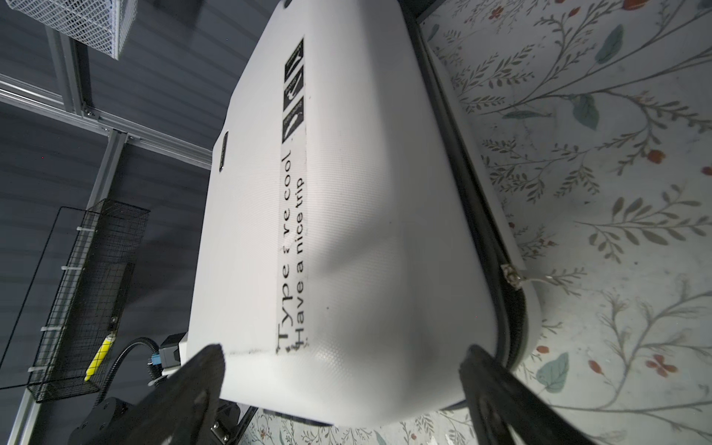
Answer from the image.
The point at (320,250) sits 12 cm from the camera.
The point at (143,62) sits 53 cm from the camera.
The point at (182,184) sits 80 cm from the camera.
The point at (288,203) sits 15 cm from the camera.
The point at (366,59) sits 15 cm from the camera.
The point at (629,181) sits 19 cm from the camera.
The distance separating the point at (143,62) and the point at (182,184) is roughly 36 cm.
